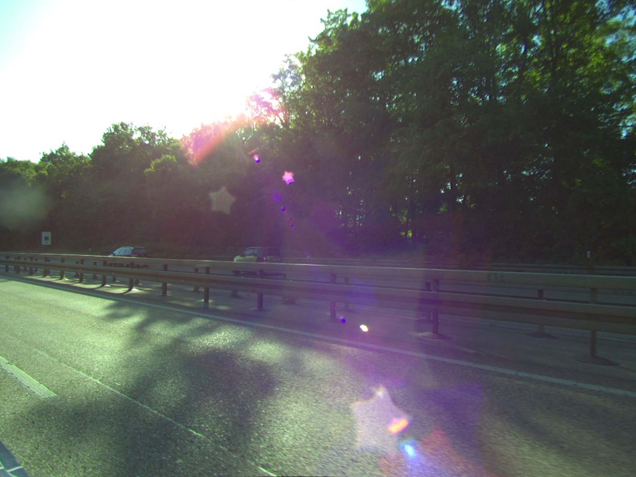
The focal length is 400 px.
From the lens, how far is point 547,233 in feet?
64.7

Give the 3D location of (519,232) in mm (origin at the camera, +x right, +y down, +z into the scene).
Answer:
(10376, -287, 21065)

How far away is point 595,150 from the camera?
1900 centimetres

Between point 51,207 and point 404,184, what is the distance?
6120cm

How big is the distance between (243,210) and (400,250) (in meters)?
14.2

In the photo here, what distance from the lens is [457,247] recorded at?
902 inches

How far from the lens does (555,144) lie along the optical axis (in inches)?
745

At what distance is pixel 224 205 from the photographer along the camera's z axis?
32.7m

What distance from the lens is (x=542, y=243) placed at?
2330 cm

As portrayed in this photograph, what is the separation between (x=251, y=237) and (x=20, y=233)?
2129 inches

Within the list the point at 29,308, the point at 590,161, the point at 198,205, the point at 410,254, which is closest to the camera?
the point at 29,308

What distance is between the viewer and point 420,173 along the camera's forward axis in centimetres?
2274

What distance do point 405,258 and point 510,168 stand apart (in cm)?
741

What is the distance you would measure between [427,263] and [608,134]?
33.0 feet

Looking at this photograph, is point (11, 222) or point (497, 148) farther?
point (11, 222)

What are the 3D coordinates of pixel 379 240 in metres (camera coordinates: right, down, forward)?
(4.03, 0.12, 26.27)

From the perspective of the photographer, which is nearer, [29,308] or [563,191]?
[29,308]

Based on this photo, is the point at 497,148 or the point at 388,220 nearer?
the point at 497,148

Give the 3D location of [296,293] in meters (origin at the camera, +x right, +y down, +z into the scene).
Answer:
(-0.42, 1.03, 7.67)

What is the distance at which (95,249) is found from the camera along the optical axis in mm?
50194

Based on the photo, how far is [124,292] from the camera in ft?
40.6

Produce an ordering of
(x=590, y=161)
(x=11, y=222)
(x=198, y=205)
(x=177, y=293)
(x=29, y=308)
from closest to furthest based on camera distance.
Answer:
(x=29, y=308) < (x=177, y=293) < (x=590, y=161) < (x=198, y=205) < (x=11, y=222)

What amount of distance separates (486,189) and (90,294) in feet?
61.8
